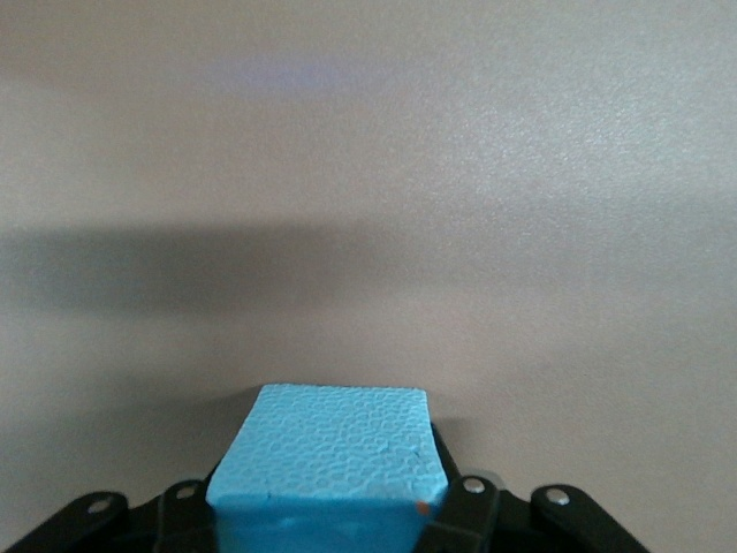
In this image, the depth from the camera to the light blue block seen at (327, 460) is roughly 11.9 centimeters.
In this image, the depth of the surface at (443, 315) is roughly 15.5 centimeters.
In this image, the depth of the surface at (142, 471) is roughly 16.7 centimeters.
